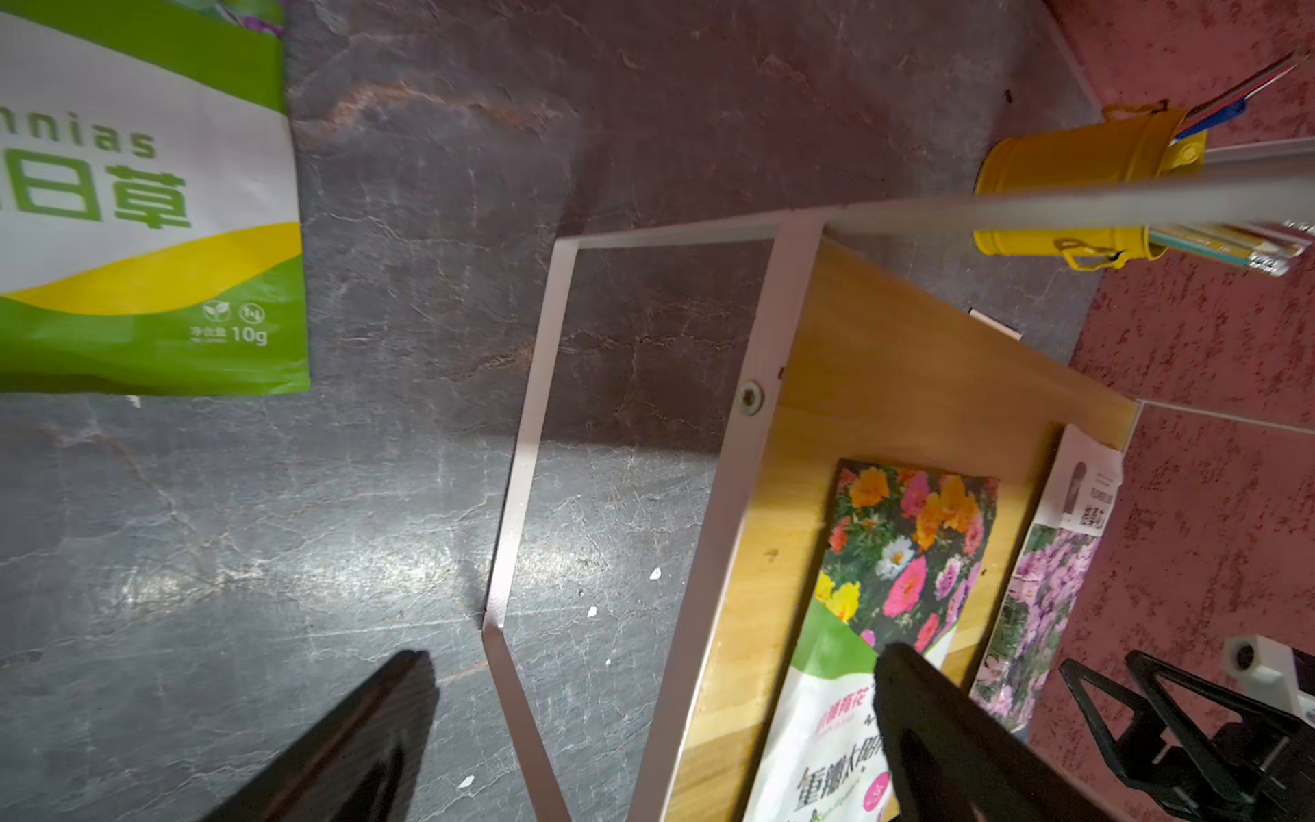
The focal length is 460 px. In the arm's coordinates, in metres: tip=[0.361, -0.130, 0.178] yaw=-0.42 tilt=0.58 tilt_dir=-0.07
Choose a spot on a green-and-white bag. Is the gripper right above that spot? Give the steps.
Green-and-white bag: pixel (142, 213)
Where the gripper would land: (477, 434)
Error right in the picture: about -0.097 m
Error up in the picture: about 0.092 m
Picture right, in the arm's axes = (cos(yaw), sin(yaw)) = (cos(-0.42), sin(-0.42)) = (0.913, -0.408)
Picture up, in the arm's axes = (-sin(yaw), cos(yaw)) = (0.408, 0.913)
Move = error right * picture right + error up * picture up = -0.097 * (0.913, -0.408) + 0.092 * (0.408, 0.913) = (-0.051, 0.124) m
Target = tip + move = (0.361, -0.130) + (-0.051, 0.124) = (0.310, -0.006) m
Length of the move = sqrt((-0.051)^2 + 0.124^2) = 0.134 m
Lined up (within 0.02 m)? 0.134 >= 0.02, so no
